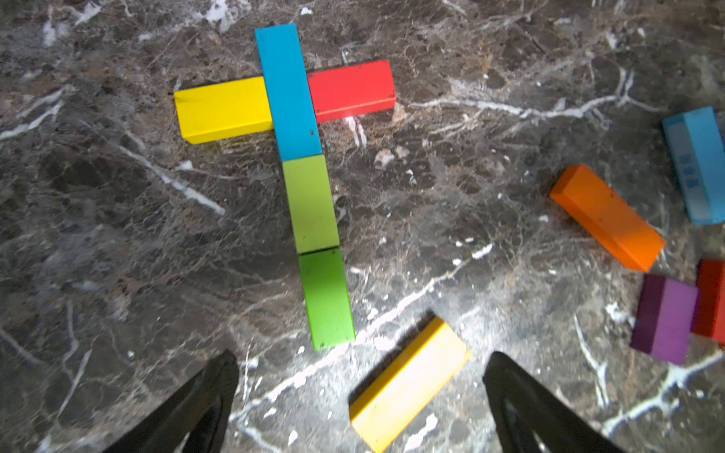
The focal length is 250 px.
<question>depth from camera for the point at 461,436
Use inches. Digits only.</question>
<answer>7.5</answer>
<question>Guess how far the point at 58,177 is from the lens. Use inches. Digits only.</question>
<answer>6.9</answer>
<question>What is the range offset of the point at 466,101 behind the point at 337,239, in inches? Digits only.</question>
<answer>1.1</answer>
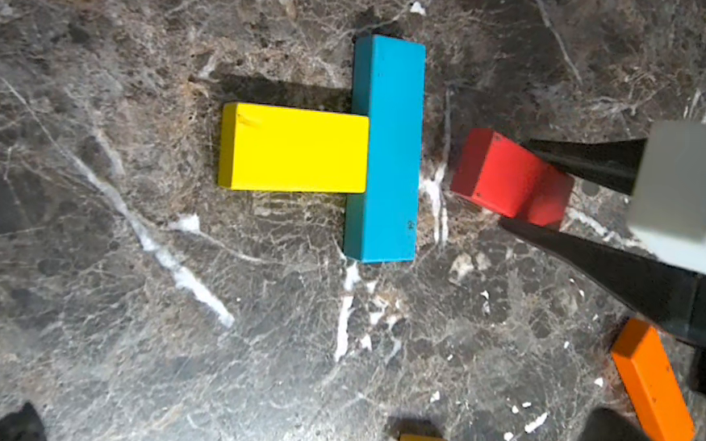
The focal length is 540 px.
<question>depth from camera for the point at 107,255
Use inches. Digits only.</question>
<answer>7.3</answer>
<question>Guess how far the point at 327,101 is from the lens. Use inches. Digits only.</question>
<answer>9.0</answer>
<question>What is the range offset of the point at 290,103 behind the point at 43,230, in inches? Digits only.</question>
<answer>1.8</answer>
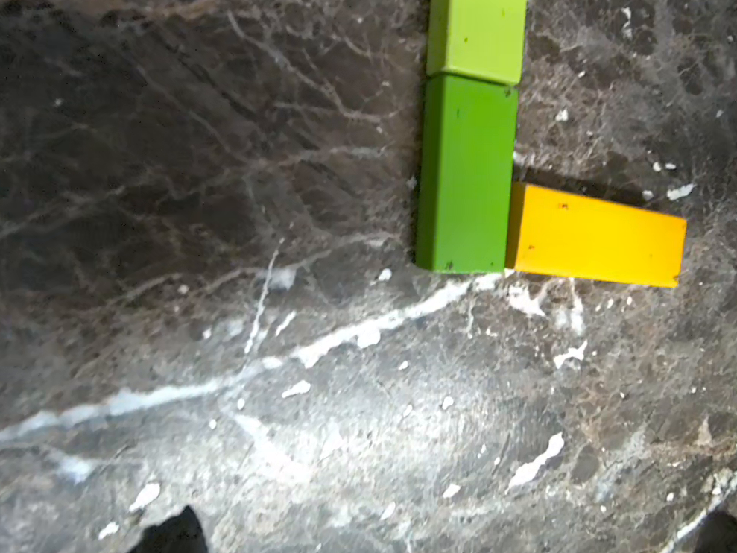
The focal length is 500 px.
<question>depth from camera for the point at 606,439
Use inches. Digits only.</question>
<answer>8.7</answer>
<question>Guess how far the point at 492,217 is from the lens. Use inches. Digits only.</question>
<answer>6.7</answer>
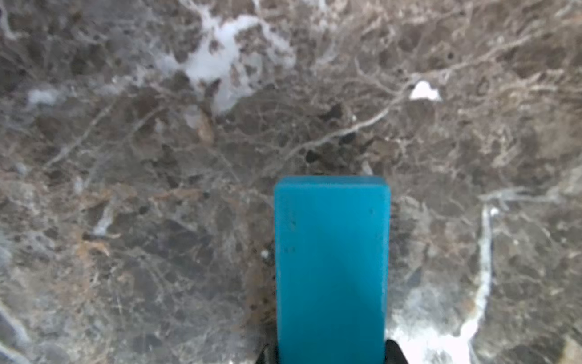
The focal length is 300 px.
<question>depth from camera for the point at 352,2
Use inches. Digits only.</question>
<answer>3.5</answer>
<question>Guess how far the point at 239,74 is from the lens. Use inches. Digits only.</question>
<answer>3.7</answer>
